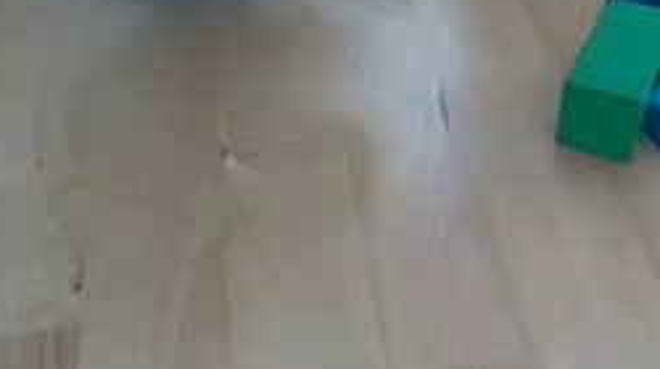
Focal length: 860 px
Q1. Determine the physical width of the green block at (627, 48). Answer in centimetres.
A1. I'd say 2.9 centimetres.

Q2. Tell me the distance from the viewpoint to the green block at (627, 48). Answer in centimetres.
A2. It's roughly 32.1 centimetres from the lens.

